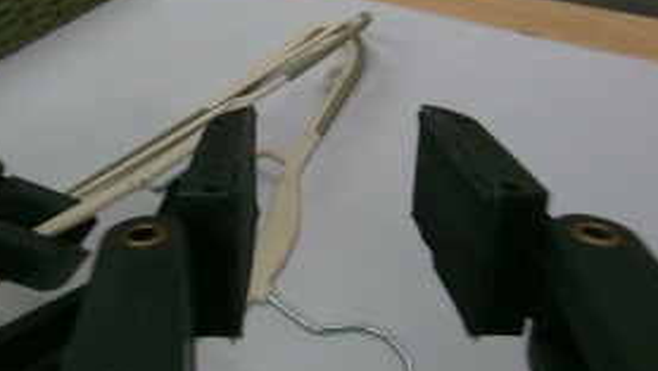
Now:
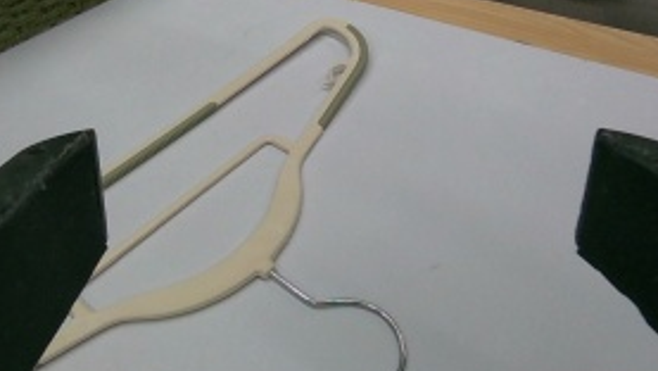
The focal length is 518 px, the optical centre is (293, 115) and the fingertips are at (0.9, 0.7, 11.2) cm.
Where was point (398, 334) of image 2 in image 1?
[406, 361]
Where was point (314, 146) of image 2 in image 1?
[312, 155]
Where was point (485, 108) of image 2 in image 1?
[491, 107]
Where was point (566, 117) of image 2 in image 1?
[576, 113]
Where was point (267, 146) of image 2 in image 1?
[262, 157]
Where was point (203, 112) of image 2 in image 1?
[194, 123]
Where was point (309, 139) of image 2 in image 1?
[307, 148]
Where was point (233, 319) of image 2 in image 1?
[233, 350]
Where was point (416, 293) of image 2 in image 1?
[424, 315]
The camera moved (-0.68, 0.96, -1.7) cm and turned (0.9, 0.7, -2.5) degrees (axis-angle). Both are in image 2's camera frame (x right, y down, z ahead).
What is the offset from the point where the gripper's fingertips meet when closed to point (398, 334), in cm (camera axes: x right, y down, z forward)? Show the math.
Match in image 1: (406, 361)
Lens distortion: small
Without the rotation = (406, 361) rotated by (-0.9, -0.7, 2.5) degrees = (389, 375)
Shift in y = 375 − 334 = 41 px
Pixels from centre = 375 − 115 = 260 px
Depth = (focal length × move down − pixels from centre × move ahead) / shift = (518 × 0.96 − 260 × (-1.7)) / 41 = (497.28 − (-442)) / 41 = 939.28 / 41 = 22.9 cm
Right of the camera = (x − centre x) × depth / focal length = (398 − 293) × 22.9 / 518 = 4.6 cm
Down from the camera = (y − centre y) × depth / focal length = (334 − 115) × 22.9 / 518 = 9.7 cm
Offset = (right, down, depth) − fingertips = (4.6, 9.7, 22.9) − (0.9, 0.7, 11.2) = (3.7, 9.0, 11.7) cm
Between the fingers? no
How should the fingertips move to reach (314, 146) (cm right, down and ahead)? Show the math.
Match in image 1: (312, 155)
Lens distortion: small
Without the rotation = (312, 155) rotated by (-0.9, -0.7, 2.5) degrees = (304, 164)
Shift in y = 164 − 146 = 18 px
Pixels from centre = 164 − 115 = 49 px
Depth = (focal length × move down − pixels from centre × move ahead) / shift = (518 × 0.96 − 49 × (-1.7)) / 18 = (497.28 − (-83.3)) / 18 = 580.58 / 18 = 32.3 cm
Right of the camera = (x − centre x) × depth / focal length = (314 − 293) × 32.3 / 518 = 1.3 cm
Down from the camera = (y − centre y) × depth / focal length = (146 − 115) × 32.3 / 518 = 1.9 cm
Offset = (right, down, depth) − fingertips = (1.3, 1.9, 32.3) − (0.9, 0.7, 11.2) = (0.4, 1.2, 21.1) cm
Between the fingers? no
